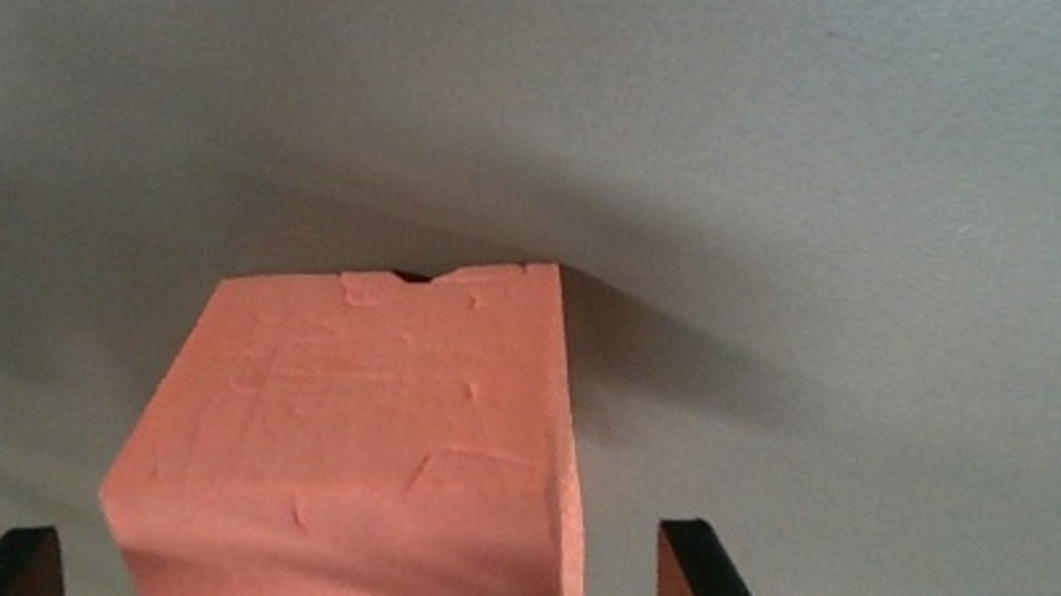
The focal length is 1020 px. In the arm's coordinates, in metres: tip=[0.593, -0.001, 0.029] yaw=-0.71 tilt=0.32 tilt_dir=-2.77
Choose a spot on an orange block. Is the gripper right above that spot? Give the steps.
Orange block: pixel (369, 555)
Where the gripper would land: (363, 544)
Offset right in the picture ≈ 0.008 m
Offset up in the picture ≈ 0.026 m
Picture right, in the arm's axes = (cos(yaw), sin(yaw)) = (cos(-0.71), sin(-0.71)) = (0.758, -0.652)
Picture up, in the arm's axes = (-sin(yaw), cos(yaw)) = (0.652, 0.758)
Move = offset right · picture right + offset up · picture up = 0.008 · (0.758, -0.652) + 0.026 · (0.652, 0.758) = (0.023, 0.014) m
Target = tip + move = (0.593, -0.001) + (0.023, 0.014) = (0.616, 0.013) m
Distance to move = √(0.023² + 0.014²) = 0.027 m
Lined up (within 0.02 m)? 0.027 ≥ 0.02, so no
